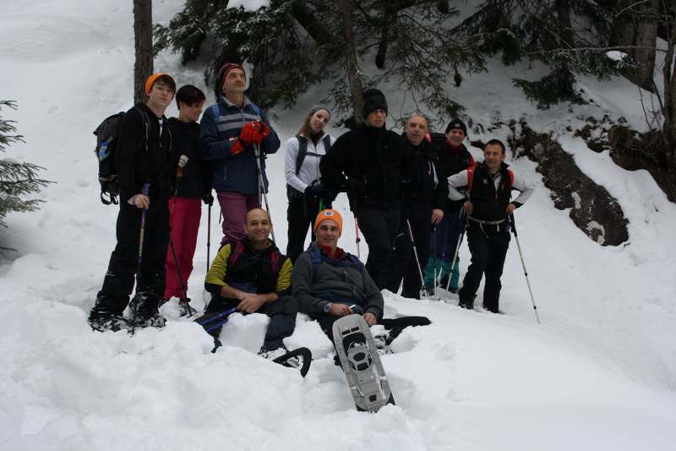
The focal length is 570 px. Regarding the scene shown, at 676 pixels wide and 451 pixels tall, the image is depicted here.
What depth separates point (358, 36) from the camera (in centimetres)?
1371

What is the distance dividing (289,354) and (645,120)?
11.3 meters

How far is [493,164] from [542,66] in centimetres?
792

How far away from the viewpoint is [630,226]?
35.4 feet

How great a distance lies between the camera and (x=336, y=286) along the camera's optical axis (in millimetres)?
5168

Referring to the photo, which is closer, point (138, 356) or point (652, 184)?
point (138, 356)

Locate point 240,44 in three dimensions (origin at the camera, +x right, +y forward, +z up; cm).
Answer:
(-197, 1144, 366)

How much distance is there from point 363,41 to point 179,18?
4007 mm

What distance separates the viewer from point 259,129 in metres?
5.57

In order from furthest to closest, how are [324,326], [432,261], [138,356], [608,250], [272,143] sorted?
[608,250]
[432,261]
[272,143]
[324,326]
[138,356]

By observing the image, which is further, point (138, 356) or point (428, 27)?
point (428, 27)

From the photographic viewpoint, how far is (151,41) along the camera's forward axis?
9.73 metres

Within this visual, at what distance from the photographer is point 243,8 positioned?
11.1 meters

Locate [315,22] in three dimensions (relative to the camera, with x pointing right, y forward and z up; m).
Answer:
(-0.49, 12.37, 4.44)

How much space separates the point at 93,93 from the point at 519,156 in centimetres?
918

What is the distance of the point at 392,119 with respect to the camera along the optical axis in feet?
42.1

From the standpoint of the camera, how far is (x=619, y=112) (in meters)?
12.3

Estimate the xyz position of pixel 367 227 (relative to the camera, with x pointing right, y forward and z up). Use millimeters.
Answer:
(324, 6098, -18)

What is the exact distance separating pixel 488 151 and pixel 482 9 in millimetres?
7135

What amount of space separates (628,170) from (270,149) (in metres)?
8.83

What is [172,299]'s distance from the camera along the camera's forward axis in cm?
554

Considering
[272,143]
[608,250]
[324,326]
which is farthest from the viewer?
[608,250]

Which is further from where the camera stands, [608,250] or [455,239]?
[608,250]
